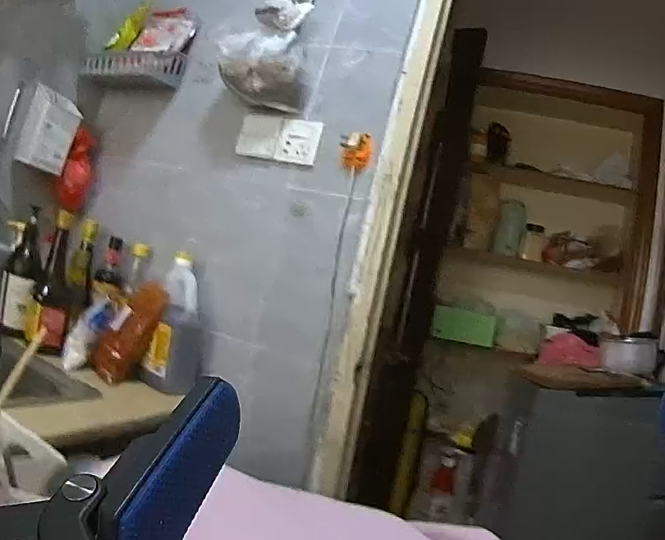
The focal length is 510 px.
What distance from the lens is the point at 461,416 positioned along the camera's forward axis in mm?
2025

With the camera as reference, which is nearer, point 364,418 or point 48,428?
point 48,428

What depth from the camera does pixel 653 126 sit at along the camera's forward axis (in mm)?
1802

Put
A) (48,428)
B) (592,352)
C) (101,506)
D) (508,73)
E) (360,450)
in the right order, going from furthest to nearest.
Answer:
1. (508,73)
2. (592,352)
3. (360,450)
4. (48,428)
5. (101,506)

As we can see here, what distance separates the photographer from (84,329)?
2.785 feet

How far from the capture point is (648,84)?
1.816m

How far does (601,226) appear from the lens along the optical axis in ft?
6.479

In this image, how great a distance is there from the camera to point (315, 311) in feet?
2.934

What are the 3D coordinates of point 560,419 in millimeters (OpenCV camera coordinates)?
(515, 361, 1058)

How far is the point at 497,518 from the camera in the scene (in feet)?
3.799

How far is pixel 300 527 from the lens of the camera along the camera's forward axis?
1.560ft

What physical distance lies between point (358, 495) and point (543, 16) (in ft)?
6.420

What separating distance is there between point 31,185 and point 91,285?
0.268m

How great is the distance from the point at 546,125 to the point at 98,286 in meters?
1.957

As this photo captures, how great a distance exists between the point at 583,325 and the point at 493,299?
40.0cm

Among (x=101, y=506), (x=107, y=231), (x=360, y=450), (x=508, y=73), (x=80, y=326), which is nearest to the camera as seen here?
(x=101, y=506)

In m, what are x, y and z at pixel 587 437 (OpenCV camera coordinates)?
(0.579, 0.408, 1.036)

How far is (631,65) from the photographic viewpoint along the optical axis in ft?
6.036

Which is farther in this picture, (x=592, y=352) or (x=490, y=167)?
(x=490, y=167)

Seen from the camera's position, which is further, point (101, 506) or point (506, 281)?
point (506, 281)

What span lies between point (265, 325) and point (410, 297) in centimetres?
81.3

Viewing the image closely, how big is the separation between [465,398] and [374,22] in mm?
1597

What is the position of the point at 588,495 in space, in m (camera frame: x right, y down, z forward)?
(0.582, 0.561, 1.017)
